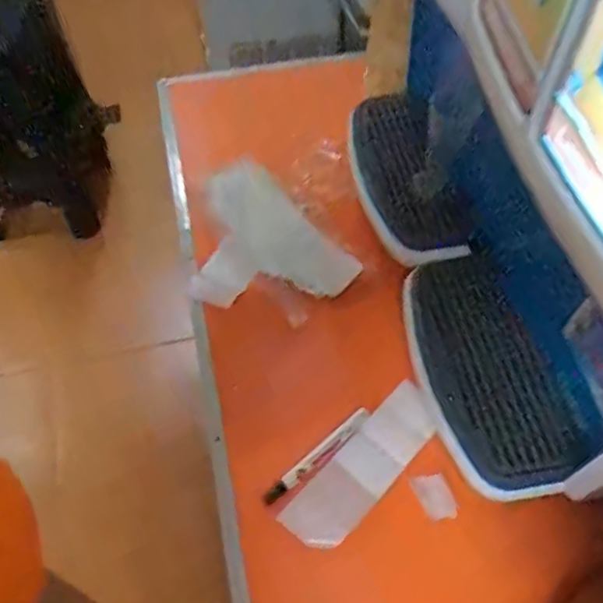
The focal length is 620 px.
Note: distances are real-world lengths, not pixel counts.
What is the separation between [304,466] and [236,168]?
1.226ft

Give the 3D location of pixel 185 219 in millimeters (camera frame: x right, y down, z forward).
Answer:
(-146, -104, 784)

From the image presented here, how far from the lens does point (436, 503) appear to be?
63.4cm

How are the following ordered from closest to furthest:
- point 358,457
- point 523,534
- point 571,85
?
point 571,85, point 358,457, point 523,534

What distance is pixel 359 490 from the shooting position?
0.631m

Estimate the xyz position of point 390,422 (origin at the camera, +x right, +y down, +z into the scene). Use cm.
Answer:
(9.4, 12.8, 65.8)

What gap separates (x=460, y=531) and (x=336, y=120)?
22.35 inches

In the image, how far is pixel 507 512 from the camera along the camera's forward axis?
77.5 centimetres

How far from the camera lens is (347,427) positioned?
25.77 inches

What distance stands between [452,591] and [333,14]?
2.471 feet

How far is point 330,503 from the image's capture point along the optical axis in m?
0.623

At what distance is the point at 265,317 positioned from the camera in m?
0.768

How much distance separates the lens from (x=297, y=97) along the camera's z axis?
0.801 metres

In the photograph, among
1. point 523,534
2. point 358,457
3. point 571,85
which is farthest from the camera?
point 523,534

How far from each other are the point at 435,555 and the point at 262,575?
0.221 meters

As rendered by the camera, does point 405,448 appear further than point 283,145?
No

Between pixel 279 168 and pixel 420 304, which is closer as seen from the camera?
pixel 420 304

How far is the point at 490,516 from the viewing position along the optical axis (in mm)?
779

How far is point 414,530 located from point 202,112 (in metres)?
0.568

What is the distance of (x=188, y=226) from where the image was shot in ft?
2.618

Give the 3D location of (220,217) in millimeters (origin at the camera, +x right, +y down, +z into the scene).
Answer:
(-106, -110, 817)

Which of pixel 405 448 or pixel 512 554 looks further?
pixel 512 554

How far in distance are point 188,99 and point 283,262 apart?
29.9cm
